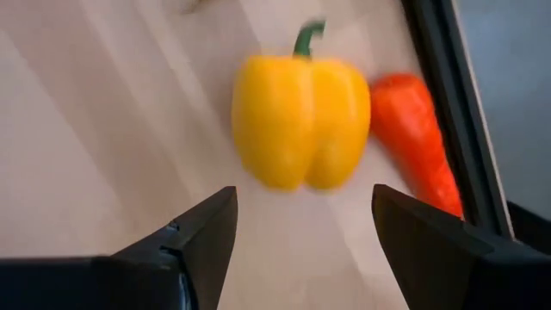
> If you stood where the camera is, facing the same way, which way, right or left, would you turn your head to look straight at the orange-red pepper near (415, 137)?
right
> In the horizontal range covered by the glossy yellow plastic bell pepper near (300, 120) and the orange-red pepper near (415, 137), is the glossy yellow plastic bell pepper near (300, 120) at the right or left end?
left
